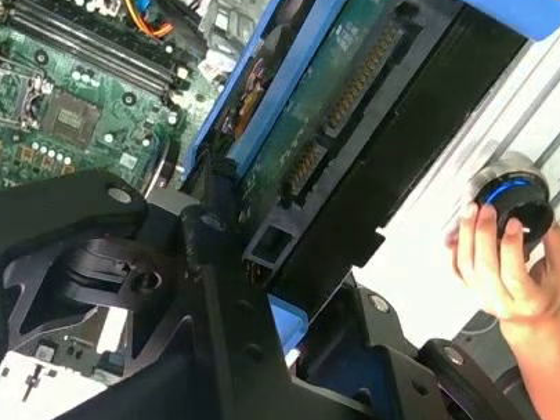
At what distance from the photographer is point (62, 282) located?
0.330 feet

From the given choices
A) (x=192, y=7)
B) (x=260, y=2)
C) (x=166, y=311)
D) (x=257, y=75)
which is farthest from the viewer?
(x=260, y=2)

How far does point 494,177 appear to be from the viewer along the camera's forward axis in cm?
50.3

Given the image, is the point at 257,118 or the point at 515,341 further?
the point at 515,341

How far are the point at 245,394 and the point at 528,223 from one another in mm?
463

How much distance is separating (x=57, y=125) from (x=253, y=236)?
38.8cm

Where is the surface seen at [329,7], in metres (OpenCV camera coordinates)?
(0.010, -0.043, 0.121)

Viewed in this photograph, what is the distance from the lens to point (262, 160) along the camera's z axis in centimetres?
13.2

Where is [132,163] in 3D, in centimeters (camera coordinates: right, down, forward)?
(-12.9, -4.0, 47.1)

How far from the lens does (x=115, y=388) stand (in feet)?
0.238

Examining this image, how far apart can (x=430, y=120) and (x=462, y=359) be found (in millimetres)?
54

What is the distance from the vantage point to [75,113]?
0.446 m

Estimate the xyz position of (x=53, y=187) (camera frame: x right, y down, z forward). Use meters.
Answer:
(-0.041, -0.004, 0.097)

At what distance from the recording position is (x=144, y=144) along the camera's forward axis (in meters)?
0.454

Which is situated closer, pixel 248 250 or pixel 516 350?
pixel 248 250

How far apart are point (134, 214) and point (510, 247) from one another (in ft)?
1.407

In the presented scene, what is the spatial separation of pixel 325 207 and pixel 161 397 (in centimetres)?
5.0

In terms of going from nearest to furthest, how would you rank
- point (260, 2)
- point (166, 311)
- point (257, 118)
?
point (166, 311) → point (257, 118) → point (260, 2)

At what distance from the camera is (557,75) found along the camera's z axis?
0.479m

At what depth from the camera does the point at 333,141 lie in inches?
4.11

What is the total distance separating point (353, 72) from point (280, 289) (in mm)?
47

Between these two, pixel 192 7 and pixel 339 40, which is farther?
pixel 192 7

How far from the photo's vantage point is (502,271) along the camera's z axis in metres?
0.483
